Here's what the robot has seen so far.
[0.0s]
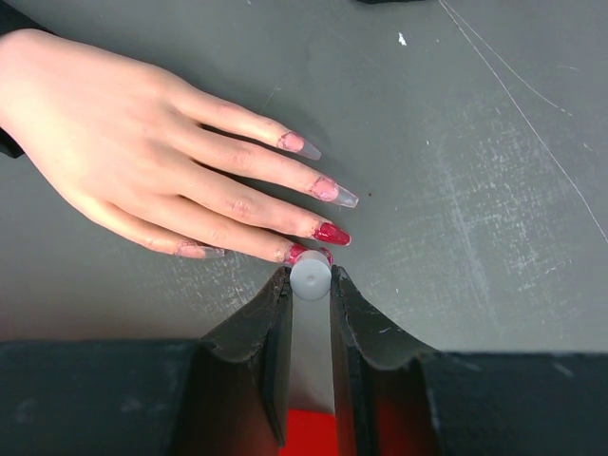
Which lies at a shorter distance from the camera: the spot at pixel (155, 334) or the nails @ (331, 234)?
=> nails @ (331, 234)
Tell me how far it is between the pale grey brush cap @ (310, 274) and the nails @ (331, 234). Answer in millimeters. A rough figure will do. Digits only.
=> 72
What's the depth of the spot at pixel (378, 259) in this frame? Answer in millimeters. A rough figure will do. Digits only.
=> 203
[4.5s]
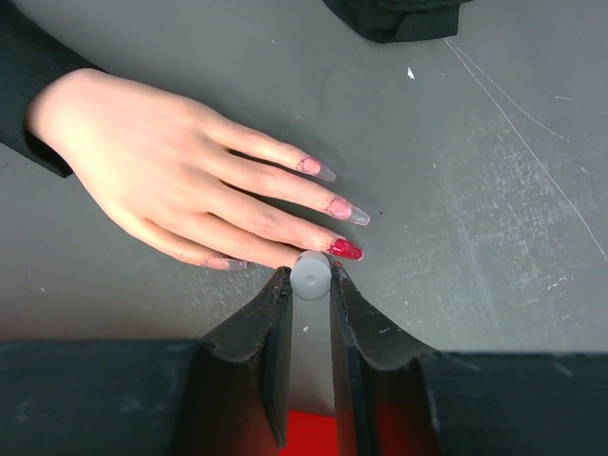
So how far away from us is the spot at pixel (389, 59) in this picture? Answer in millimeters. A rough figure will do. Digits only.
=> 200
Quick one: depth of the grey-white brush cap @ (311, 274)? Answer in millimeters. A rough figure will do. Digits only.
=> 124
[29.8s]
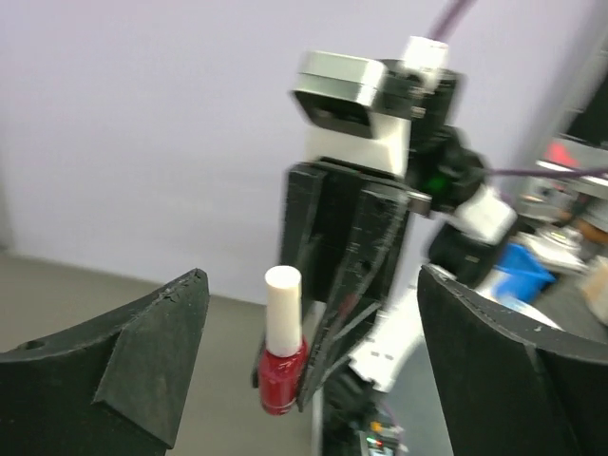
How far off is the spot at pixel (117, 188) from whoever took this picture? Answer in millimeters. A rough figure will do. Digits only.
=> 745
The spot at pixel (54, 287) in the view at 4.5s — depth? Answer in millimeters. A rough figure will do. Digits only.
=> 252
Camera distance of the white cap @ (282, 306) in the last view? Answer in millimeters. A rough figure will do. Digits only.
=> 156
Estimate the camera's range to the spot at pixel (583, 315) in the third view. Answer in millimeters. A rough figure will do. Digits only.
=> 2487
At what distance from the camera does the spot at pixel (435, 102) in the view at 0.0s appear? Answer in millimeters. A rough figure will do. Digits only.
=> 185
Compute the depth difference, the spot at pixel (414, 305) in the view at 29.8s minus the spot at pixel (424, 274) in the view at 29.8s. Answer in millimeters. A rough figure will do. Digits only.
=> 394
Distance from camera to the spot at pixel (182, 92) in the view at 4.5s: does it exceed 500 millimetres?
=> no
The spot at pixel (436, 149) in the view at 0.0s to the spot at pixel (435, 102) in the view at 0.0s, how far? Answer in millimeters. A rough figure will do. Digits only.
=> 23
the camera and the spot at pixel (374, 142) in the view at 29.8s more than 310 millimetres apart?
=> no
